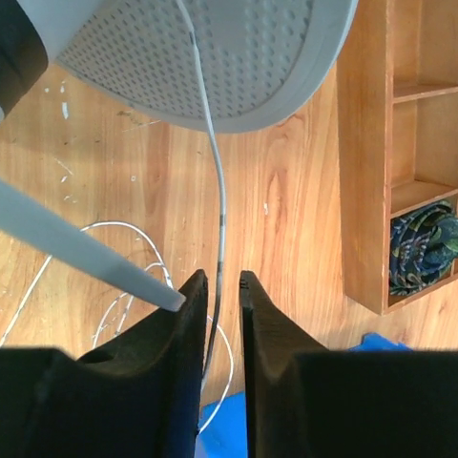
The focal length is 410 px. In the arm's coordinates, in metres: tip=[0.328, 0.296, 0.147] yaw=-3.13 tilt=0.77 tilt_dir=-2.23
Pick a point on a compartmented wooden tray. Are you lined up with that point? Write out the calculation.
Compartmented wooden tray: pixel (428, 48)
Where the gripper would land if lowered straight down: (124, 206)
Offset right in the image ≈ 0.249 m
Offset up in the image ≈ 0.106 m
Image right, in the arm's axes = (cos(yaw), sin(yaw)) = (cos(-3.13), sin(-3.13)) = (-1.000, -0.012)
Image up, in the arm's axes = (-sin(yaw), cos(yaw)) = (0.012, -1.000)
Move = offset right × image right + offset up × image up = 0.249 × (-1.000, -0.012) + 0.106 × (0.012, -1.000) = (-0.248, -0.109) m
Goal = tip + move = (0.328, 0.296) + (-0.248, -0.109) = (0.080, 0.187) m
Distance to move = √((-0.248)² + (-0.109)²) = 0.271 m
Lined up (within 0.02 m)? 0.271 ≥ 0.02, so no
